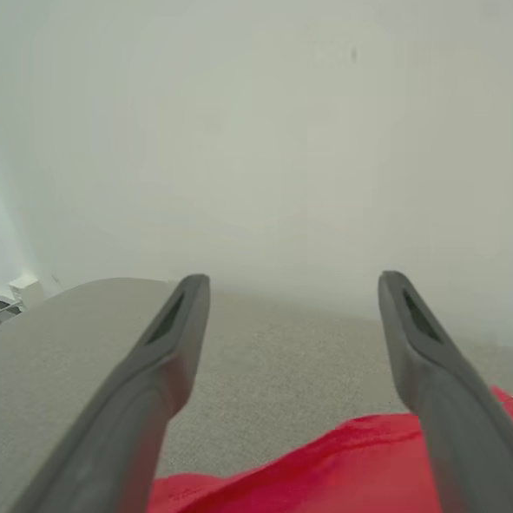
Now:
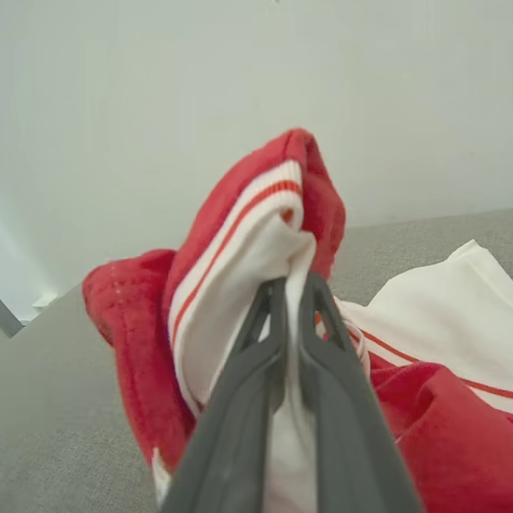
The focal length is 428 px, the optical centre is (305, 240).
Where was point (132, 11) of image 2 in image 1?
[187, 27]
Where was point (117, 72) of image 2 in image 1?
[155, 83]
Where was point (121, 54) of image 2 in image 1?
[165, 66]
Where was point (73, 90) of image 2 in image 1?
[104, 87]
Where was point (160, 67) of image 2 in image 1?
[202, 91]
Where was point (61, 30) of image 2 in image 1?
[107, 25]
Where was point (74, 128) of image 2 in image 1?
[95, 125]
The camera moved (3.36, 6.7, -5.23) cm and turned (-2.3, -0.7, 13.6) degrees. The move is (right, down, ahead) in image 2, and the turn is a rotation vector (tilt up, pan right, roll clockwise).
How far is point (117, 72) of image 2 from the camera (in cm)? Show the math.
In image 1: (155, 83)
Lens distortion: small
Corrected for the turn = (155, 83) rotated by (2.3, 0.7, -13.6) degrees = (124, 104)
Parallax in y = 104 - 72 = 32 px
Pixels from centre = 104 - 240 = -136 px
Depth = (focal length · move down - pixels from centre · move ahead) / parallax = (428 · 6.7 - (-136) · (-5.23)) / 32 = (2867.6 - 711.28) / 32 = 2156.32 / 32 = 67.4 cm
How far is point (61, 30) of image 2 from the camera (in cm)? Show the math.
In image 1: (107, 25)
Lens distortion: too large to triangulate
Depth ≈ 66.5 cm
